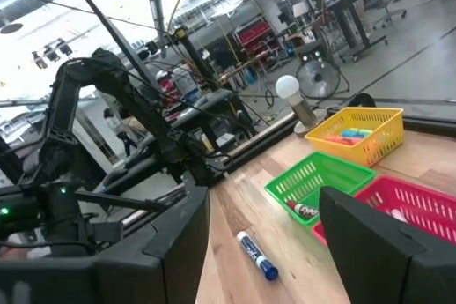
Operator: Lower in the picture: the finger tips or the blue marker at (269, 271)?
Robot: the blue marker at (269, 271)
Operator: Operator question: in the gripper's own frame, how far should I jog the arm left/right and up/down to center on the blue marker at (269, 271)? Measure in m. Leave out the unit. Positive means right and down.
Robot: 0.031, 0.221
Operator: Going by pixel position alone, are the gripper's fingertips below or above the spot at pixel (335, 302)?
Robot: above
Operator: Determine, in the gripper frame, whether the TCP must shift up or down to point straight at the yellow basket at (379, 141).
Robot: down
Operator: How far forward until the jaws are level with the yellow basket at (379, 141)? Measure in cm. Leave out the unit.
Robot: 32.6
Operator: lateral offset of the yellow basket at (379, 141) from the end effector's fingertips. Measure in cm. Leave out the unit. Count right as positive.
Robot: 21.3
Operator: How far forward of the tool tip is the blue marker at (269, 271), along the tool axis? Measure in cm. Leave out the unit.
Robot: 18.8
